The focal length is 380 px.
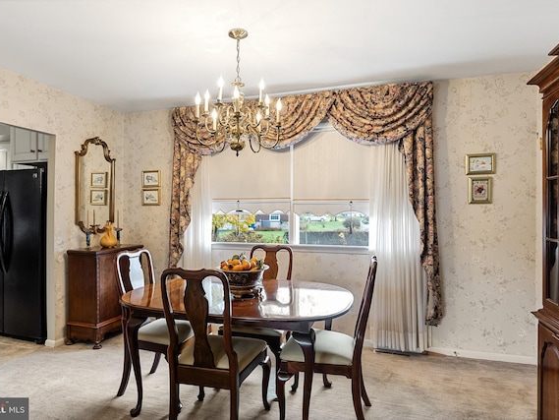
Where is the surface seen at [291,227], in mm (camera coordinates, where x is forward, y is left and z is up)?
(4010, -125, -189)

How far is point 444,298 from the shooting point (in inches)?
138

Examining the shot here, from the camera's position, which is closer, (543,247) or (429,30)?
(543,247)

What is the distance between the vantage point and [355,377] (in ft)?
7.37

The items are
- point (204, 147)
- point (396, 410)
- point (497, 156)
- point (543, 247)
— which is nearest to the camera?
point (543, 247)

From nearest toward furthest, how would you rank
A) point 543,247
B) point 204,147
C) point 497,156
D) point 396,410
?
point 543,247 → point 396,410 → point 497,156 → point 204,147

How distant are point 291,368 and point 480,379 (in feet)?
5.56

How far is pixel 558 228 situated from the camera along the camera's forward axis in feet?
6.32

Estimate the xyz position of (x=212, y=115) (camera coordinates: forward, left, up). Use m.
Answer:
(2.43, 0.43, 0.61)

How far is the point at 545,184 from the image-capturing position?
2068mm

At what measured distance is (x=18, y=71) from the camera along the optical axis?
3.30 m

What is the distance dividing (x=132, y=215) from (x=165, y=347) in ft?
8.07

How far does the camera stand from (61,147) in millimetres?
3837

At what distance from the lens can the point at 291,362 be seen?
232cm

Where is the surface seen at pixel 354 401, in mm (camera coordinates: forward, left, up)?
(2248, -445, -1141)

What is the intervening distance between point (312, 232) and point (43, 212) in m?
2.76

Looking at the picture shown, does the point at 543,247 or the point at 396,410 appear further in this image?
the point at 396,410

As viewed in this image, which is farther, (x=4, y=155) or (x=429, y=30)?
(x=4, y=155)

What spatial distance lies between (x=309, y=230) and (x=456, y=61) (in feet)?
6.66

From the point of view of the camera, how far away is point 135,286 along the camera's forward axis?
9.98ft

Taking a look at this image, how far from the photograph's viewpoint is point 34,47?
110 inches

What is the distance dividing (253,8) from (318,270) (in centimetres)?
250

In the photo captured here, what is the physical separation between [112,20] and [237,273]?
1826mm
